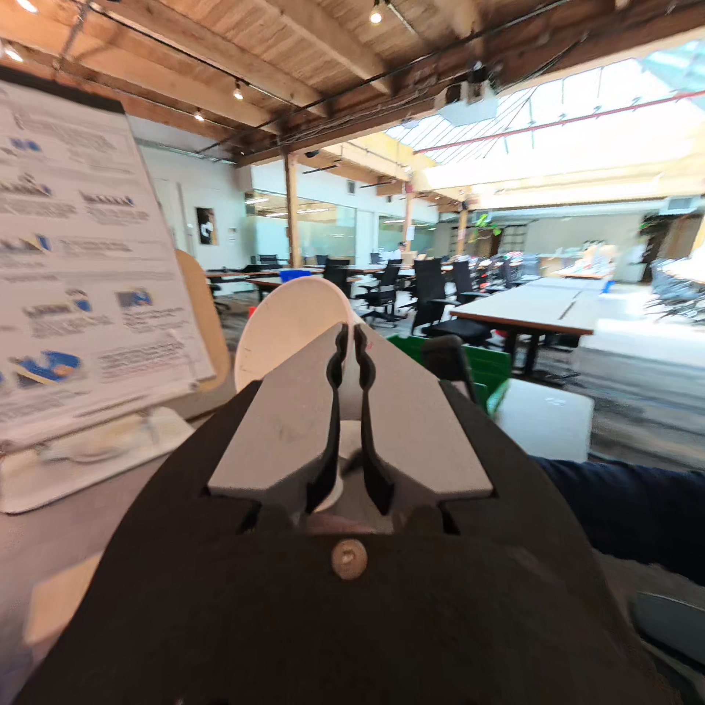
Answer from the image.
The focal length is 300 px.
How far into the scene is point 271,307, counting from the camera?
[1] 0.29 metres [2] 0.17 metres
[2] 0.17 metres
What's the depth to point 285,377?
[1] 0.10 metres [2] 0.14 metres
[1] 0.10 metres
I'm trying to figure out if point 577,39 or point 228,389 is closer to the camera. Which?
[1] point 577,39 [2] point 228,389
[2] point 228,389
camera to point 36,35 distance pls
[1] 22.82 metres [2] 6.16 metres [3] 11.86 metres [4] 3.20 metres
[4] 3.20 metres
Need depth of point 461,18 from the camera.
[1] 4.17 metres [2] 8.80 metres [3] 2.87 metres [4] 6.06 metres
[3] 2.87 metres
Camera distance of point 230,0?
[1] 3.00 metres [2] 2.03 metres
[1] 3.00 metres
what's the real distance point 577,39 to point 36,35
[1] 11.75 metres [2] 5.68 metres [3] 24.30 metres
[2] 5.68 metres
